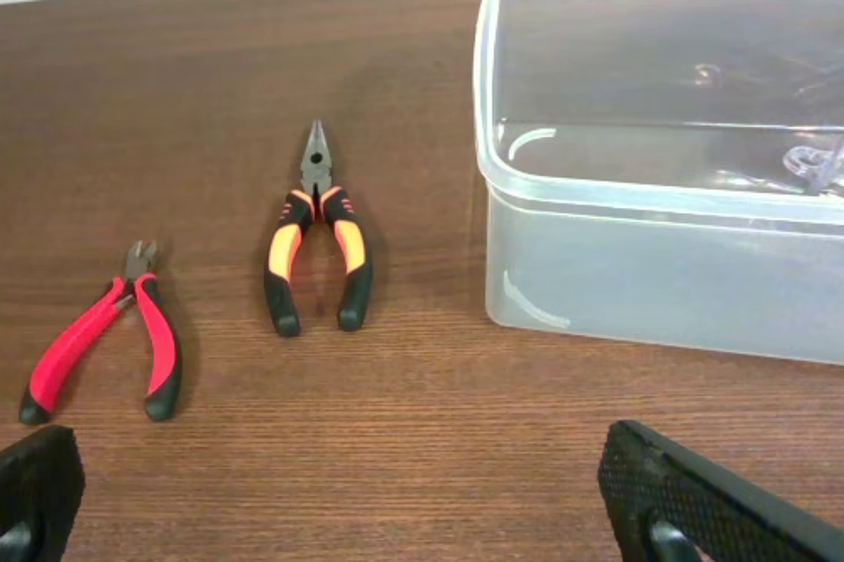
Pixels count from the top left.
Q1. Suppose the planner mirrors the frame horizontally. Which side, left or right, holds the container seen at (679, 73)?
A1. Left.

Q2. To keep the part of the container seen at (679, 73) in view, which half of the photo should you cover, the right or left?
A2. Left.

